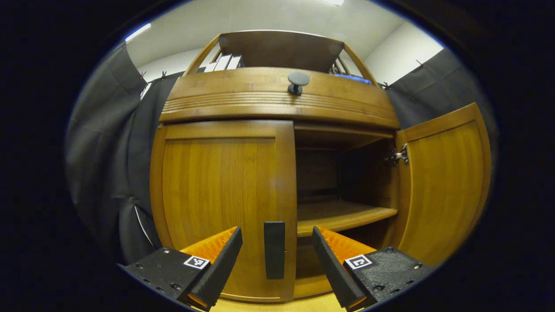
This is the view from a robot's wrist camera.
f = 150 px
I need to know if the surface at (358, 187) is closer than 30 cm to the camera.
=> no
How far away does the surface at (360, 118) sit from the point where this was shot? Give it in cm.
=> Roughly 25.2 cm from the viewpoint.
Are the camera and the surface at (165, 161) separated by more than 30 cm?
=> no
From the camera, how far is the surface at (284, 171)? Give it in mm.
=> Close to 226 mm.
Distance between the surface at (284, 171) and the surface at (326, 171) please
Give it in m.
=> Around 0.414 m, point to point.
